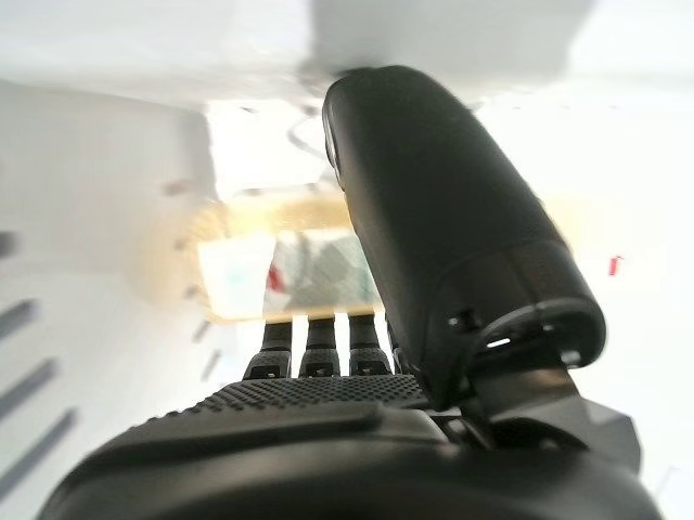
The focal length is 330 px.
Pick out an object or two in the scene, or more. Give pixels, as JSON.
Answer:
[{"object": "pale yellowish bottle", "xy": [245, 276]}]

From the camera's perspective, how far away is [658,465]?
249 mm
